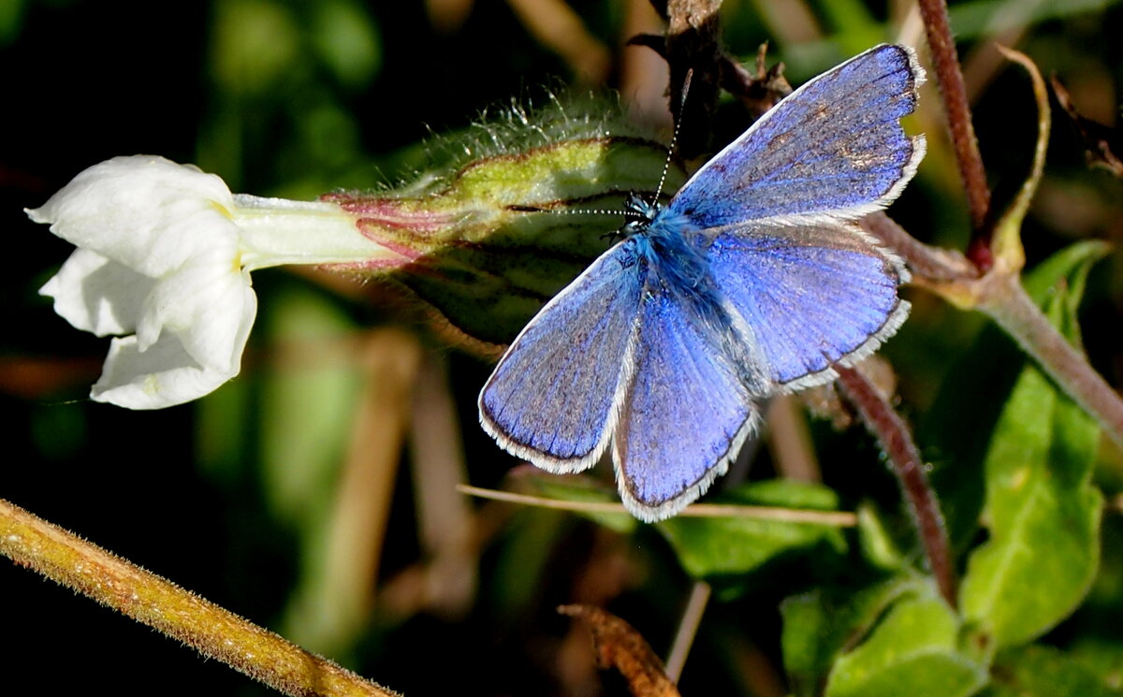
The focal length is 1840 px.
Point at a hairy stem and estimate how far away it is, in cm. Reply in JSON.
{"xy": [905, 475], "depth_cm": 10.8}
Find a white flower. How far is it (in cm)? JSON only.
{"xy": [179, 270], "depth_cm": 9.4}
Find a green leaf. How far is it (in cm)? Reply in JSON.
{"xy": [1039, 492], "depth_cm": 11.3}
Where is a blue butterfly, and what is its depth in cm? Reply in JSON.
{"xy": [722, 294], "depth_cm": 9.4}
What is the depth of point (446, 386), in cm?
14.6
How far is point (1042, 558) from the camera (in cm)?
11.2
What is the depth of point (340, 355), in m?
0.145
